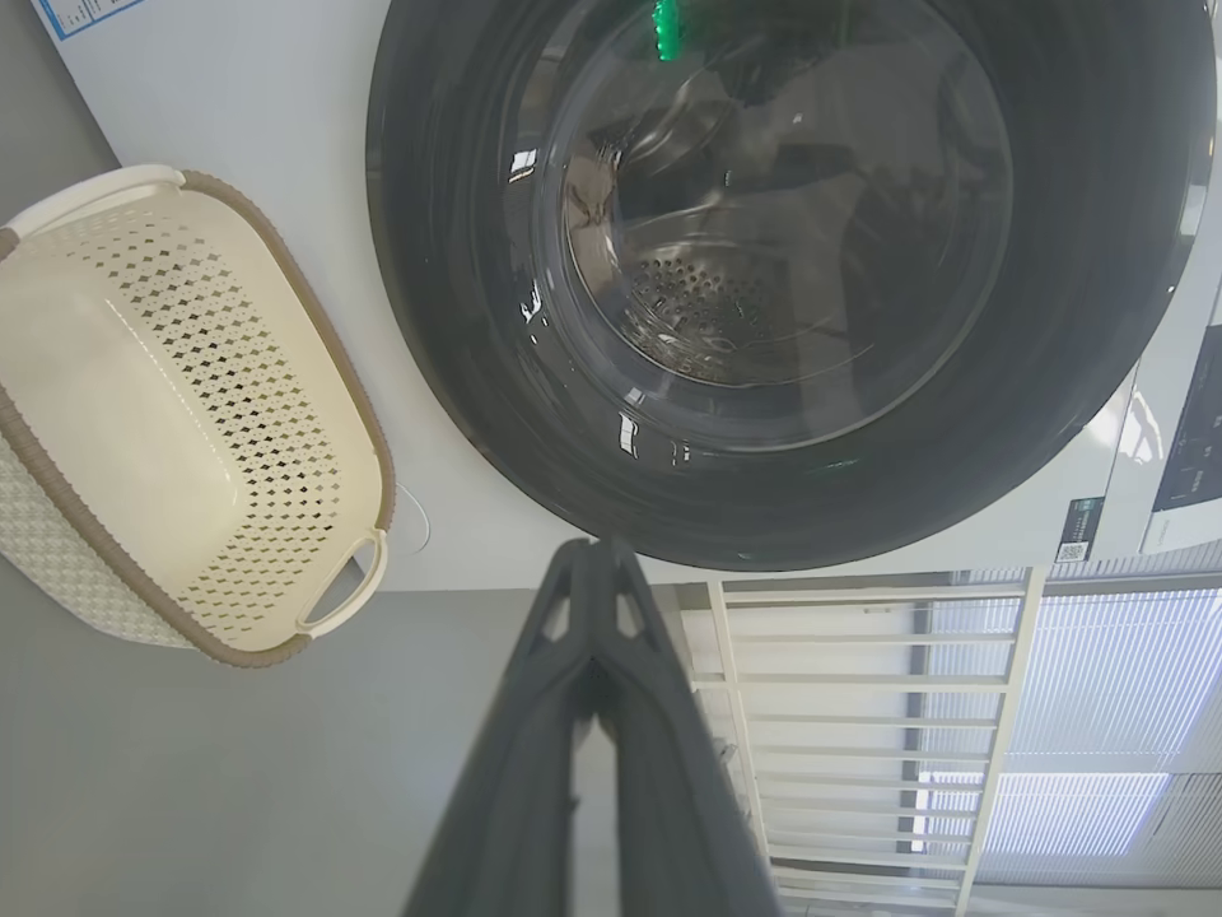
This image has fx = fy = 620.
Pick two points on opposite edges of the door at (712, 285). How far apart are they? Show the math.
True size ≈ 44.7 cm
Endpoints: (386, 285), (1170, 285)
Apparent size = 1170 - 386 = 784 px
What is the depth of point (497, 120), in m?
0.35
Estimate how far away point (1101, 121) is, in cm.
29.1
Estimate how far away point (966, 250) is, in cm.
35.7
